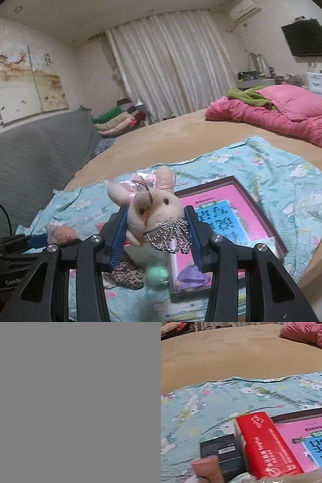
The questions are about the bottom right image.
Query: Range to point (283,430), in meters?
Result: Approx. 0.432 m.
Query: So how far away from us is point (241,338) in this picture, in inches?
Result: Approx. 52.2 in.
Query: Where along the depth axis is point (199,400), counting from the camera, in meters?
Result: Approx. 0.613 m.
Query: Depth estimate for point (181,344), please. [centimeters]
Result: Approx. 133.8 cm.
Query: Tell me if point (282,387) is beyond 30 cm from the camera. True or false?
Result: True.
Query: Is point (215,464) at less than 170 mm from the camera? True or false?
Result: False.
